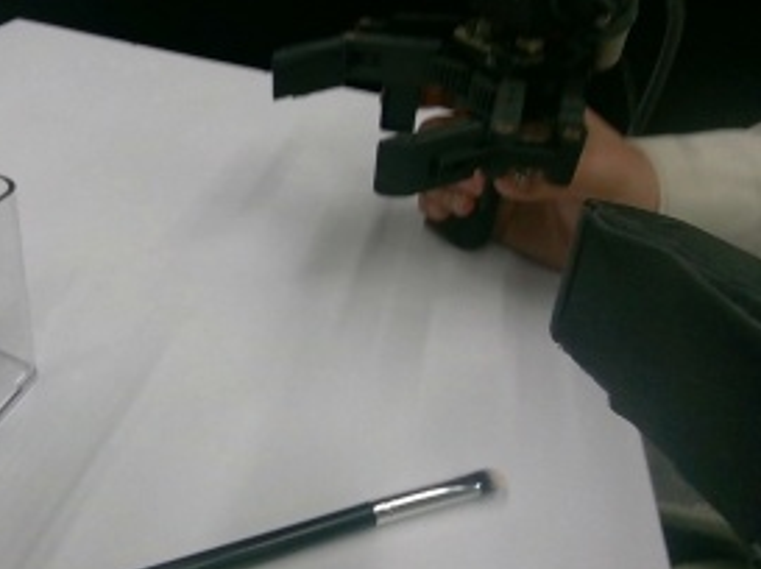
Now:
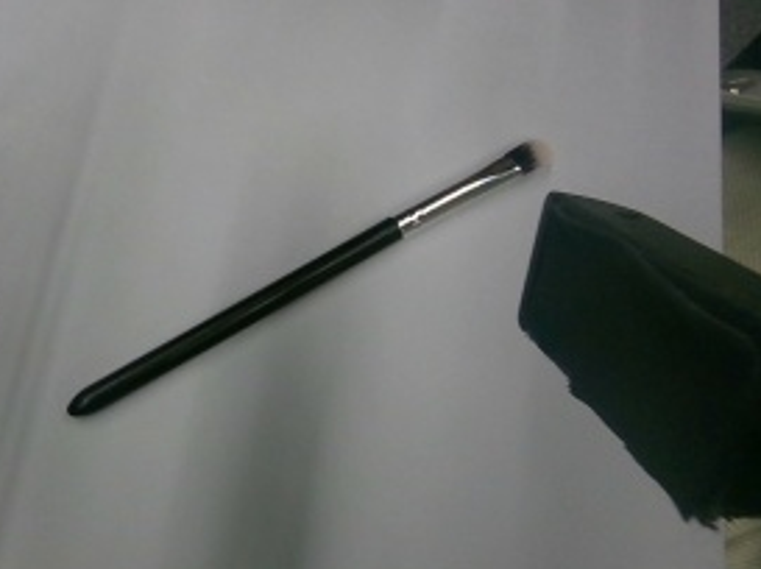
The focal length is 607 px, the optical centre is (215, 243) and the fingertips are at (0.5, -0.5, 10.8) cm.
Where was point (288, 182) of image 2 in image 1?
[285, 459]
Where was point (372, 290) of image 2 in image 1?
[349, 563]
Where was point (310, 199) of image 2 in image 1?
[302, 477]
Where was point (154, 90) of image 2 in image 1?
[193, 376]
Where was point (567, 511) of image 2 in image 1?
out of view
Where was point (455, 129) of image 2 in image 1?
[426, 448]
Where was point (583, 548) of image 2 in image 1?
out of view
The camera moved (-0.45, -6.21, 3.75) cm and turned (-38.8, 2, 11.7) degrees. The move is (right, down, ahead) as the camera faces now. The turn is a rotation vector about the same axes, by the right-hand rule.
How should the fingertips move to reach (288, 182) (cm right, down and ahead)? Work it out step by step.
In image 1: (285, 459)
Lens distortion: small
With the camera's turn undone = (285, 459) rotated by (38.8, -2, -11.7) degrees = (262, 17)
Disparity in y = 17 - 182 = -165 px
Pixels from centre = 17 - 243 = -226 px
Depth = (focal length * move down - pixels from centre * move ahead) / disparity = (607 * (-6.21) - (-226) * 3.75) / (-165) = (-3769.47 - (-847.5)) / (-165) = -2921.97 / (-165) = 17.7 cm
Right of the camera = (x - centre x) * depth / focal length = (288 - 215) * 17.7 / 607 = 2.1 cm
Down from the camera = (y - centre y) * depth / focal length = (182 - 243) * 17.7 / 607 = -1.8 cm
From the fingertips = (right, down, depth) - fingertips = (2.1, -1.8, 17.7) - (0.5, -0.5, 10.8) = (1.6, -1.3, 6.9) cm
Between the fingers? no
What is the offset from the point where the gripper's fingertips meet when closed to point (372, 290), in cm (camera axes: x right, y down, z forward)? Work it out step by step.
In image 1: (349, 563)
Lens distortion: small
With the camera's turn undone = (349, 563) rotated by (38.8, -2, -11.7) degrees = (331, 99)
Disparity in y = 99 - 290 = -191 px
Pixels from centre = 99 - 243 = -144 px
Depth = (focal length * move down - pixels from centre * move ahead) / disparity = (607 * (-6.21) - (-144) * 3.75) / (-191) = (-3769.47 - (-540)) / (-191) = -3229.47 / (-191) = 16.9 cm
Right of the camera = (x - centre x) * depth / focal length = (372 - 215) * 16.9 / 607 = 4.4 cm
Down from the camera = (y - centre y) * depth / focal length = (290 - 243) * 16.9 / 607 = 1.3 cm
From the fingertips = (right, down, depth) - fingertips = (4.4, 1.3, 16.9) - (0.5, -0.5, 10.8) = (3.9, 1.8, 6.1) cm
Between the fingers? no
